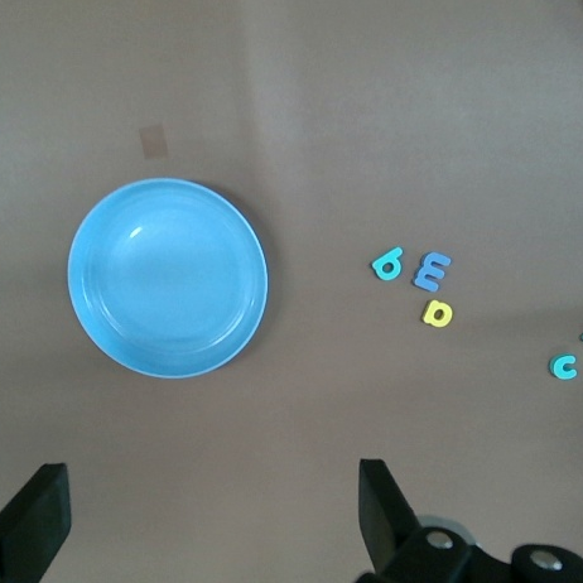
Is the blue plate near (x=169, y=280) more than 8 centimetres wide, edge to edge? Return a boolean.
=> true
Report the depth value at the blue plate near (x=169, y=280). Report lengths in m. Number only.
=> 0.496
